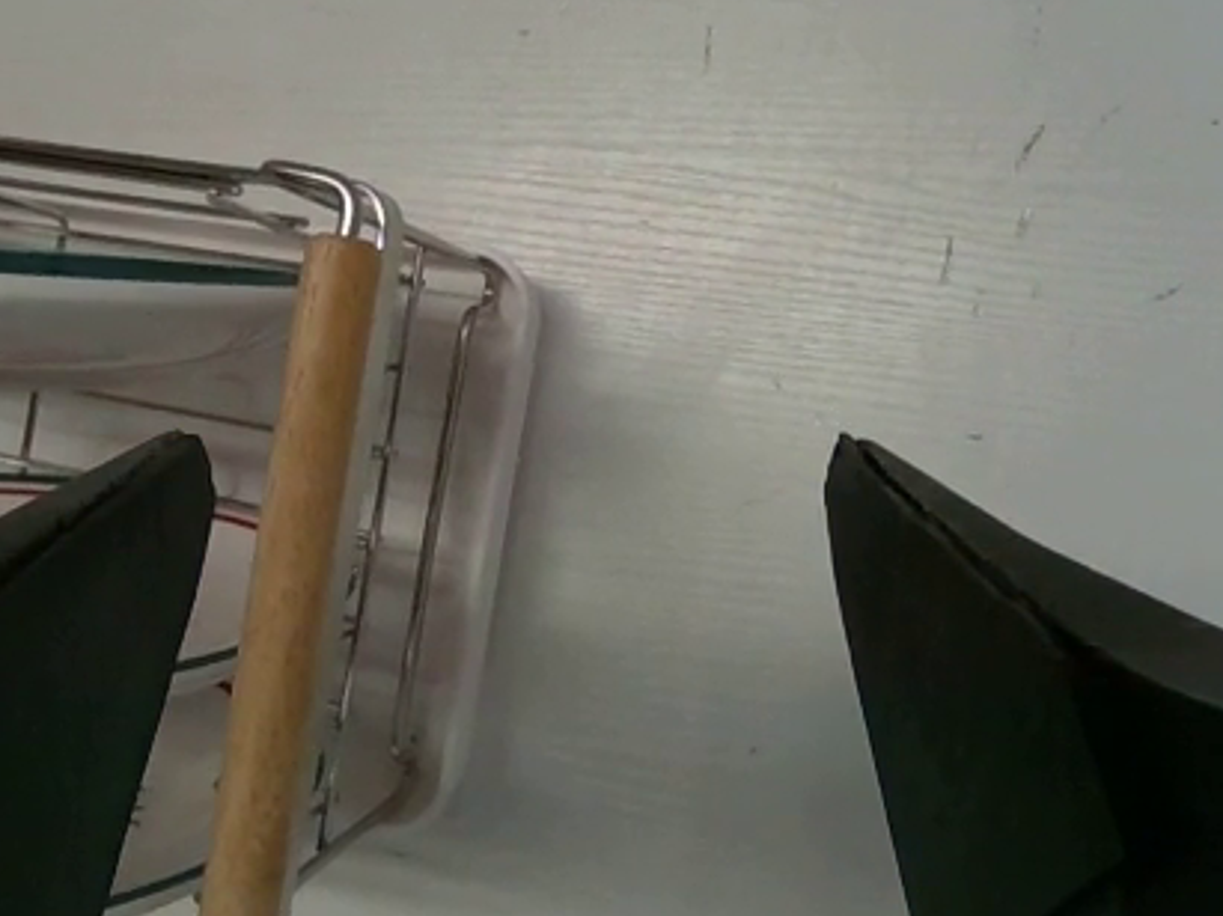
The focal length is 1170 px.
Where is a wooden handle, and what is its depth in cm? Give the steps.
Position in the image: (278, 673)
Opposite edges: (246, 626), (319, 637)
Span in the image = sqrt((319 - 246)^2 + (637 - 626)^2) = 74 px
Actual span ≈ 1.4 cm
Depth = focal length * actual span / span in the image = 1170 * 1.4 / 74 = 22.1 cm
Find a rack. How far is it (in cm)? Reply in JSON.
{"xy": [456, 328], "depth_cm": 38.5}
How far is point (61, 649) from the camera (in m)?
0.106
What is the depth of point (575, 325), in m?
0.388
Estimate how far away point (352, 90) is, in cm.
41.4
